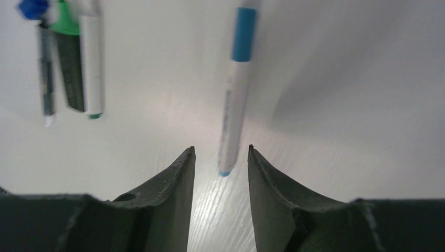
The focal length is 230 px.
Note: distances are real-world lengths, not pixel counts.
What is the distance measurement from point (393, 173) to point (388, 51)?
7.8 centimetres

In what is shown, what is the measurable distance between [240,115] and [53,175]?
29.4 cm

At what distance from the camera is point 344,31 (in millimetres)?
125

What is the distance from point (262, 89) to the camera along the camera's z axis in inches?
6.12

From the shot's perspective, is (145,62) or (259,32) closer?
(259,32)

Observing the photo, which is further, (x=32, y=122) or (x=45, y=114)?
(x=32, y=122)

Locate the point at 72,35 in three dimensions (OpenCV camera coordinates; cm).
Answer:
(-12.3, -7.3, 18.1)

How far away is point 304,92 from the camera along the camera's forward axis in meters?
0.146

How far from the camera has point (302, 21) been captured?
0.430ft

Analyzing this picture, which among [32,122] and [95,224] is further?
[32,122]

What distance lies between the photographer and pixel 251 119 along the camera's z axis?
0.168 meters

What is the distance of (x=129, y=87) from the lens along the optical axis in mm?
197

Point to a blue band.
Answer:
(243, 36)

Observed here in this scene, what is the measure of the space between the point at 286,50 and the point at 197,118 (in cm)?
8.5

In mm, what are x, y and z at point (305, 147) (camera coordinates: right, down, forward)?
(58, 15, 161)

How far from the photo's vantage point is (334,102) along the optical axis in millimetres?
142

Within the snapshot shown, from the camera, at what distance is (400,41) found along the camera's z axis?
118 mm

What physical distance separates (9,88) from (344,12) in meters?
0.348
